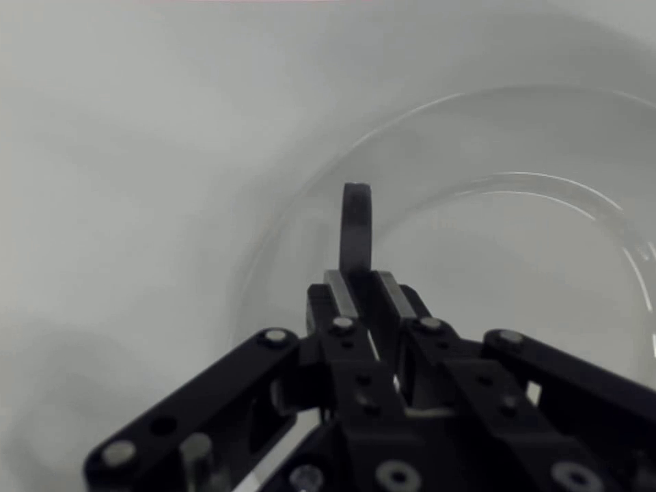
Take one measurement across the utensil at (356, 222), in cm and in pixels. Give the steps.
True span ≈ 3.3 cm
Opposite edges: (355, 273), (357, 183)
Apparent span = √((357 - 355)² + (273 - 183)²) = 90 px
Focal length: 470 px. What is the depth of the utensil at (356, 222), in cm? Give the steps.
Depth = focal length · true span / apparent span = 470 · 3.3 / 90 = 17.2 cm
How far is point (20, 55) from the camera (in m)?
0.202
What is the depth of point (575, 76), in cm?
21.4
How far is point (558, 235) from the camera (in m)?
0.223
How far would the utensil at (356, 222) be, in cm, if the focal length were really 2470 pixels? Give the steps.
Depth = focal length · true span / apparent span = 2470 · 3.3 / 90 = 90.6 cm
